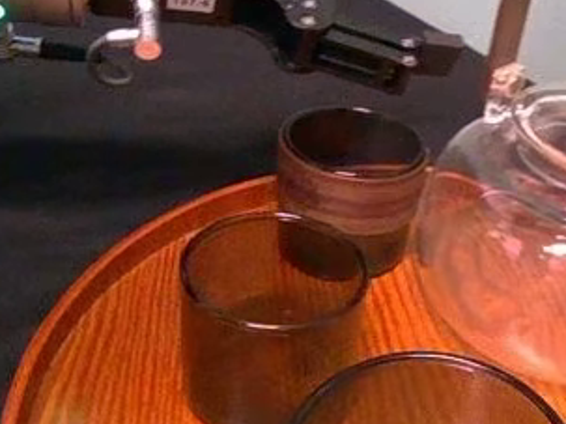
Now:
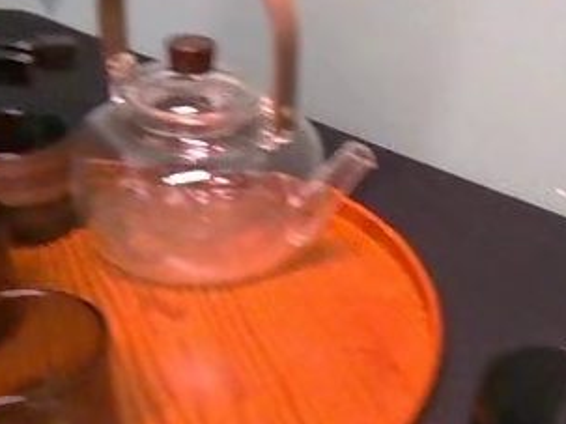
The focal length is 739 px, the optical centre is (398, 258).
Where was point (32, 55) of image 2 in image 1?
[414, 56]
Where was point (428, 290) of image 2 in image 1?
out of view
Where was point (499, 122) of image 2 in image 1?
out of view
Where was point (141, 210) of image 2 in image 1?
[514, 280]
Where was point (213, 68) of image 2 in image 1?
out of view
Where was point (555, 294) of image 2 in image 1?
out of view
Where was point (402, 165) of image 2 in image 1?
out of view
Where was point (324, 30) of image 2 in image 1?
out of view
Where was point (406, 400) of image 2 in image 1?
out of view
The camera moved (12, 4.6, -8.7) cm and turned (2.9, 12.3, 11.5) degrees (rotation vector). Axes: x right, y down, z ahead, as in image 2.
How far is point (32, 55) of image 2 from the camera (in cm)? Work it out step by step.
In image 1: (414, 56)
Lens distortion: small
With the camera's turn undone = (414, 56) rotated by (-2.9, -12.3, -11.5) degrees = (218, 108)
Shift in x = 218 − 32 = 186 px
Pixels from centre = 218 − 398 = -180 px
Depth = (focal length × move right − pixels from centre × move ahead) / shift = (739 × 12 − (-180) × (-8.7)) / 186 = (8868 − 1566) / 186 = 7302 / 186 = 39.3 cm
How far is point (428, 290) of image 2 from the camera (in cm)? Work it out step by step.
In image 1: out of view, so can't triangulate
Depth by eye ≈ 40.5 cm
